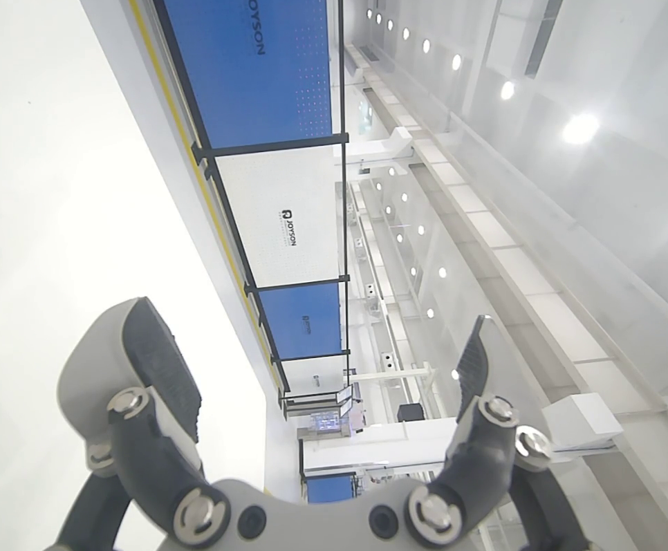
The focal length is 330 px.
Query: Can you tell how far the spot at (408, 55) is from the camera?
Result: 6.95 metres
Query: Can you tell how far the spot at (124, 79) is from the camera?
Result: 1.43 metres
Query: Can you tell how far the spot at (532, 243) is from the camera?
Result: 4.49 metres
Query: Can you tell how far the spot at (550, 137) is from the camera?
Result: 4.16 metres
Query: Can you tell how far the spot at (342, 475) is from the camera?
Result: 3.94 metres
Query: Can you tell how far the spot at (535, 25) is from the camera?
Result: 4.15 metres
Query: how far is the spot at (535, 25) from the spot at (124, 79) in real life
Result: 4.88 metres
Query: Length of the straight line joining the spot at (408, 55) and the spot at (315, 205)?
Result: 6.27 metres
